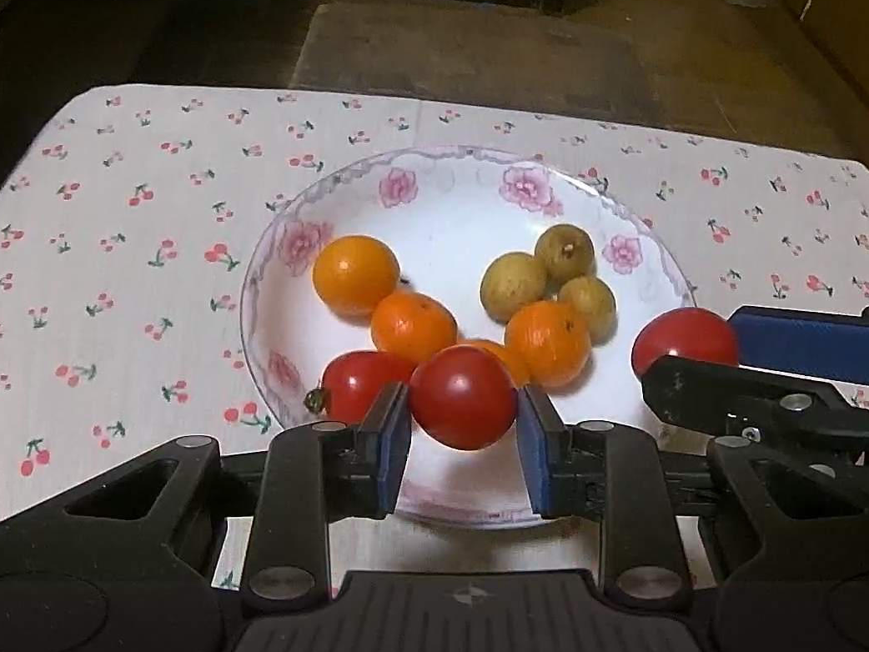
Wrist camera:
Operator: Any idea how wide the round tomato at pixel (464, 399) is? Give it in cm. A rough figure will do.
Robot: 3 centimetres
Operator: The round tomato at pixel (464, 399) — depth?
(A) 15 centimetres
(B) 47 centimetres
(C) 8 centimetres
(D) 26 centimetres
Robot: A
Operator: i need the depth for the cherry-print cloth
(A) 45 centimetres
(B) 13 centimetres
(C) 24 centimetres
(D) 84 centimetres
Robot: C
Operator: Please compute the straight-line distance between the round tomato at pixel (464, 399) and the cherry-print cloth at pixel (79, 335).
(A) 19 centimetres
(B) 11 centimetres
Robot: A
